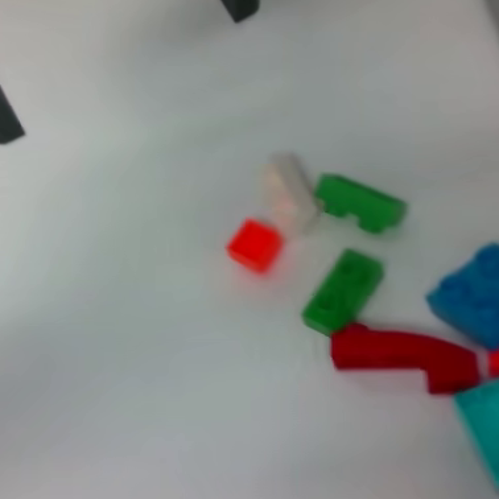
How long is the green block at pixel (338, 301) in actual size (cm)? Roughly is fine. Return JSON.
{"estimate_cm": 3}

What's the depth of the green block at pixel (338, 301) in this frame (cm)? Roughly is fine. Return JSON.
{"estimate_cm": 29}

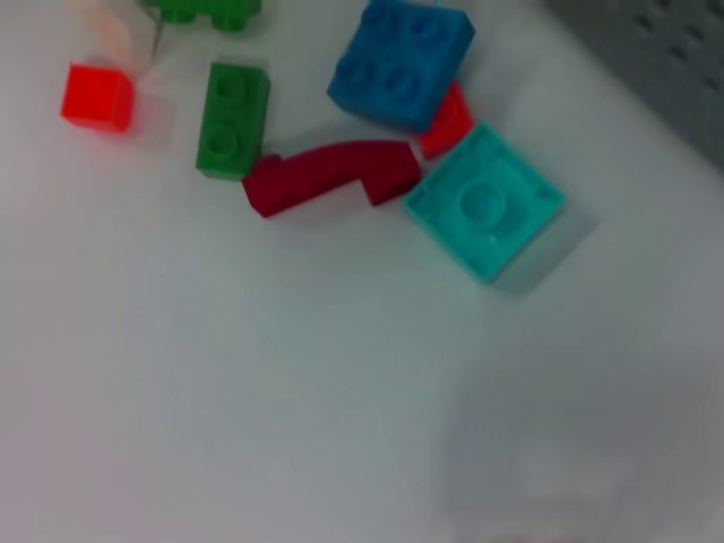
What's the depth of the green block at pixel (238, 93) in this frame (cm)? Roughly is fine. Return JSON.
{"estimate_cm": 20}

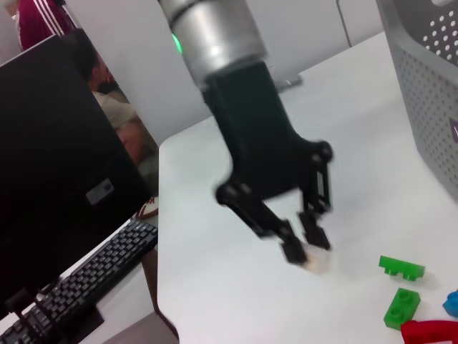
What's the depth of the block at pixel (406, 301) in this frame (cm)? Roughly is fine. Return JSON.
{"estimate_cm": 33}

